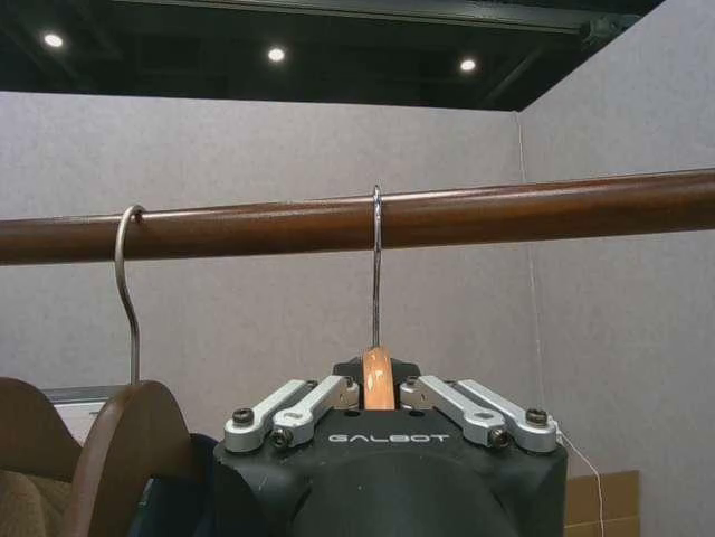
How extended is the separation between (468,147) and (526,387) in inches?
21.11

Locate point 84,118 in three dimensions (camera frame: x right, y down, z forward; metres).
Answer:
(-0.539, -0.262, 0.754)

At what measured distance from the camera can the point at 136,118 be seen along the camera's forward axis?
0.78m

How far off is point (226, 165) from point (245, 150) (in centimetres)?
4.9

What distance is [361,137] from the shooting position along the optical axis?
82.9 cm

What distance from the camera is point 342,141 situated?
33.04 inches

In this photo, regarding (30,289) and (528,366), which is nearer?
(30,289)

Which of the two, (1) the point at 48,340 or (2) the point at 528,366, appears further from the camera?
(2) the point at 528,366

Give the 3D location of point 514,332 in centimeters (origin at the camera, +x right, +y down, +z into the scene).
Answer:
(32.9, 17.1, 82.0)

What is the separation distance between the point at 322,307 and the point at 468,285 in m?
0.31

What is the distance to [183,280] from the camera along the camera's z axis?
2.458 ft

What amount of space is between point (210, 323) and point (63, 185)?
1.274 ft

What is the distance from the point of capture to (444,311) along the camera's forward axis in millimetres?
813

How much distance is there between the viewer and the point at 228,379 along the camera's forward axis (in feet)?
2.54

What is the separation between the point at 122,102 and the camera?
30.57 inches

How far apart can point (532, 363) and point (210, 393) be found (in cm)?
67.3

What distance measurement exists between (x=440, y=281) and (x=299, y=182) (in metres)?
0.36

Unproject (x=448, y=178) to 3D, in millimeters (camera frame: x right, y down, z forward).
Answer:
(200, -162, 866)

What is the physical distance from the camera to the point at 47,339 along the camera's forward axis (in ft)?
2.35

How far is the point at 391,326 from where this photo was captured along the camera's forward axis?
81.1 centimetres
